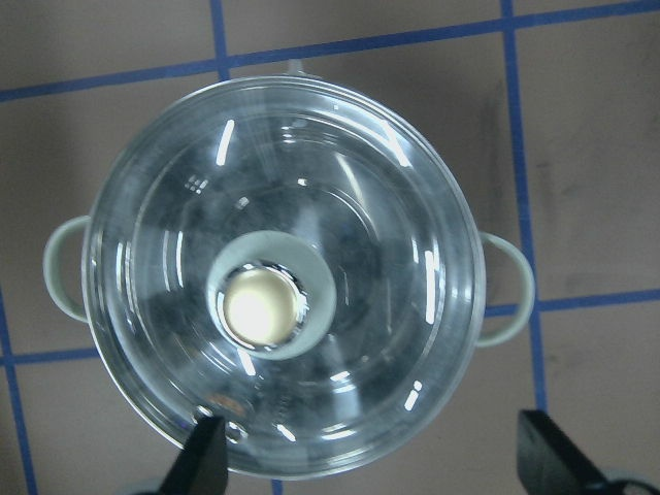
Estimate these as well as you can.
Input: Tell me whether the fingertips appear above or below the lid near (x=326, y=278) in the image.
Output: Below.
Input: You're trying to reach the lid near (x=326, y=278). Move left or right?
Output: Left.
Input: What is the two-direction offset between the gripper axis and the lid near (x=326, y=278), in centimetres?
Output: 1.6 centimetres left, 2.9 centimetres up.
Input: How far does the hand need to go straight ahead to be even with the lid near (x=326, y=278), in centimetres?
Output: About 12.2 centimetres.
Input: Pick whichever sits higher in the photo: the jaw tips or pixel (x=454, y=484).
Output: The jaw tips.
